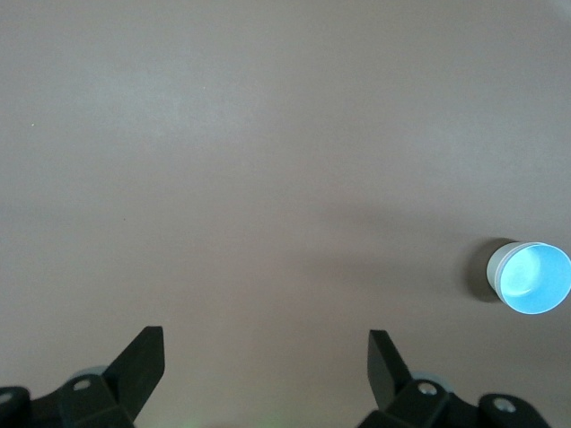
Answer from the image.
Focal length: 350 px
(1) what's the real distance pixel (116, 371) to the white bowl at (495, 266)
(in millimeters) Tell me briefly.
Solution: Roughly 629 mm.
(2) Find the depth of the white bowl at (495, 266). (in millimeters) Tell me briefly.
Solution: It's roughly 587 mm from the lens.
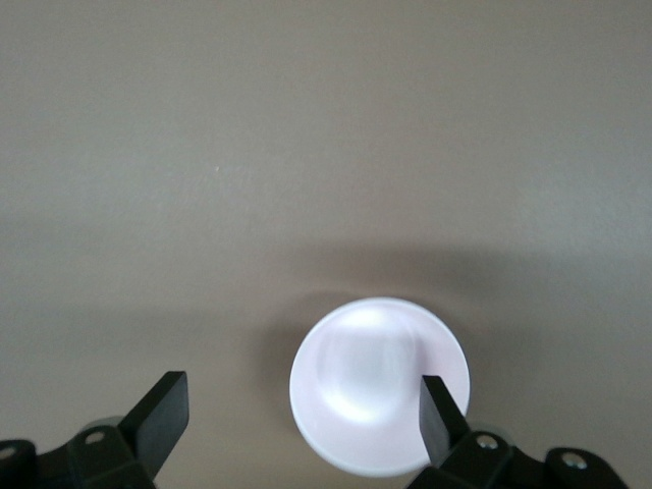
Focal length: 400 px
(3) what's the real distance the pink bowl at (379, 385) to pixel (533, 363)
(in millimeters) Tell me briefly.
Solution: Roughly 121 mm.
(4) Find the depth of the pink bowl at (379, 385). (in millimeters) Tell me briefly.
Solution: It's roughly 300 mm from the lens.
